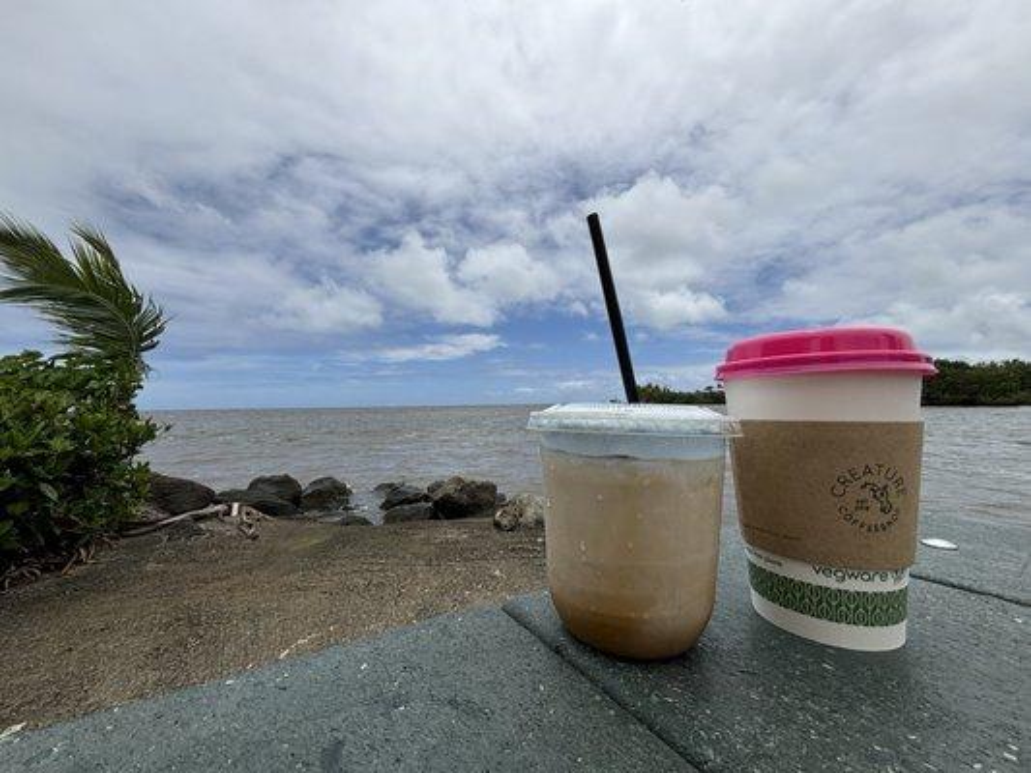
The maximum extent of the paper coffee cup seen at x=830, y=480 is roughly one hundred thirty-five millimetres.
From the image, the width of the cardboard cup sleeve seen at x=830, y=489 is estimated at seventy-nine millimetres.
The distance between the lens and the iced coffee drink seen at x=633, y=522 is two hundred fifty-five millimetres.
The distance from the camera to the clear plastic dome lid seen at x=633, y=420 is two hundred fifty-three millimetres.
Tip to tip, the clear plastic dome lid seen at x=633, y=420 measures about eighty-three millimetres.
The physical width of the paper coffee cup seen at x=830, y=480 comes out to seventy-nine millimetres.
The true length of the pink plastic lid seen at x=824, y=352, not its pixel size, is eighty-eight millimetres.
